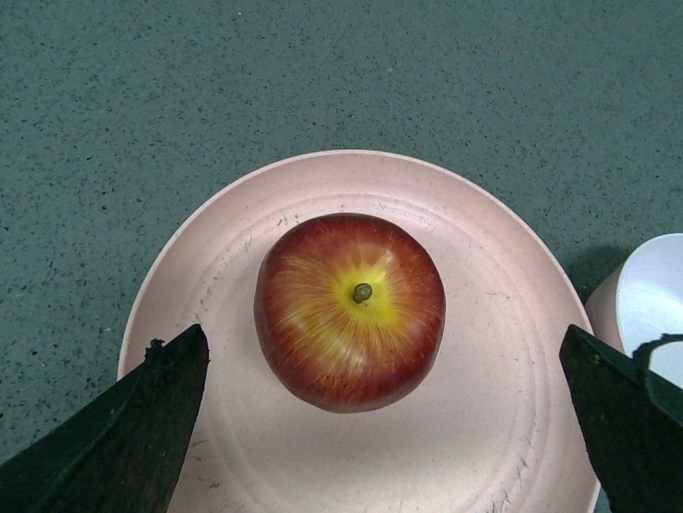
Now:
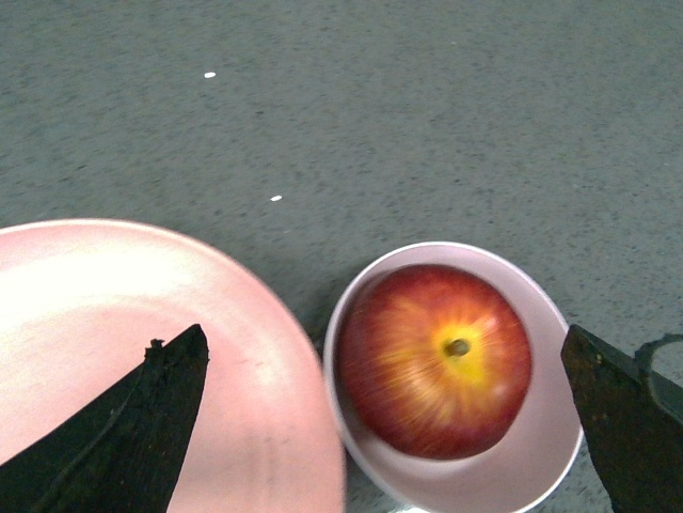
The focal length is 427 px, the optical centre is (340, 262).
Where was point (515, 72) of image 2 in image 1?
out of view
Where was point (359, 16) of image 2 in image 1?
[564, 20]
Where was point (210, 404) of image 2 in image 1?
[475, 320]
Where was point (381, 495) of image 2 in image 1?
hidden
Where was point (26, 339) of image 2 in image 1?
hidden
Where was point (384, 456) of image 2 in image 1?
hidden
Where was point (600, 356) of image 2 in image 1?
on the gripper
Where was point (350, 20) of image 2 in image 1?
[557, 23]
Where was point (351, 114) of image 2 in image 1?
[564, 105]
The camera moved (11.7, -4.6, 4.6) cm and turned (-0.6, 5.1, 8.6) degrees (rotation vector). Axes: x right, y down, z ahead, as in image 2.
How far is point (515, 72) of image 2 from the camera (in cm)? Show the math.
Same point in image 1: out of view, so can't triangulate
Depth by eye ≈ 35.1 cm
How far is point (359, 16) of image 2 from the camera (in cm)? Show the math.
Same point in image 1: (564, 20)
Lens distortion: small
Without the rotation = (564, 20) rotated by (0.6, -5.1, -8.6) degrees = (482, -4)
Parallax in x = 482 - 359 = 123 px
Pixels from centre = 482 - 340 = 142 px
Depth = (focal length * move right - pixels from centre * move ahead) / parallax = (427 * 11.7 - 142 * 4.6) / 123 = (4995.9 - 653.2) / 123 = 4342.7 / 123 = 35.3 cm
